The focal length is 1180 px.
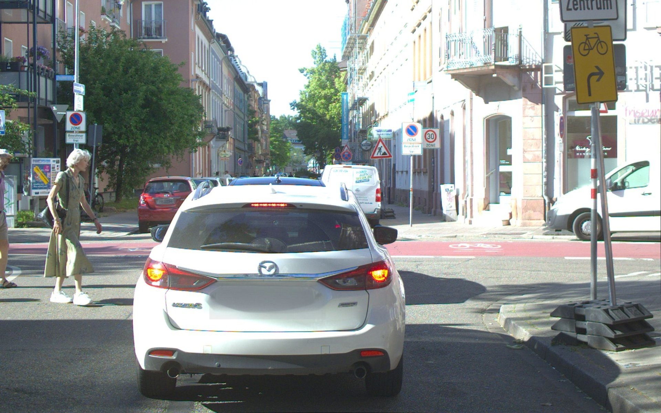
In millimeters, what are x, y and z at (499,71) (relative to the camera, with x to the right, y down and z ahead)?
(4585, -3480, 31629)

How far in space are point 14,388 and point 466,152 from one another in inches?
1149

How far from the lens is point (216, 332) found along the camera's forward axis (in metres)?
7.24

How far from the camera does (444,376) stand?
361 inches

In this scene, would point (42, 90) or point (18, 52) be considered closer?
point (42, 90)

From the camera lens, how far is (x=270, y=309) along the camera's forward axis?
721cm

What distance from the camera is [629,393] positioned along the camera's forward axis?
309 inches

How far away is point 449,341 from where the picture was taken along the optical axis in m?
11.0

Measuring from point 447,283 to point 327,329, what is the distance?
905 cm

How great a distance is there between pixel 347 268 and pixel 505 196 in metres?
25.9

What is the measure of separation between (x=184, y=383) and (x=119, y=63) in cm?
3760

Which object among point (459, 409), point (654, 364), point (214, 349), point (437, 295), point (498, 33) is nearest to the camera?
point (214, 349)

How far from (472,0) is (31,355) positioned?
88.2 ft

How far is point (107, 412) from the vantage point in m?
7.81

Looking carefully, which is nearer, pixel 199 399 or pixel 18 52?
pixel 199 399

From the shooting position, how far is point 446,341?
11035 millimetres

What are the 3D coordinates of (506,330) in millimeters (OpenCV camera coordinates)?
(1799, 1280, 11877)

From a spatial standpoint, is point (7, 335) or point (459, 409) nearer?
point (459, 409)

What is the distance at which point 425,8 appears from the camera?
49722mm

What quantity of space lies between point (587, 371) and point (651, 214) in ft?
56.2

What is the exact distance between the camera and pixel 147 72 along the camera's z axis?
47598 mm

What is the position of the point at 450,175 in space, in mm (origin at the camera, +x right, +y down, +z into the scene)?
(4240, -947, 41003)

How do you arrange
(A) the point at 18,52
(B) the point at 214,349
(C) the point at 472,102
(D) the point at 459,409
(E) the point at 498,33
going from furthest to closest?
(A) the point at 18,52 → (C) the point at 472,102 → (E) the point at 498,33 → (D) the point at 459,409 → (B) the point at 214,349
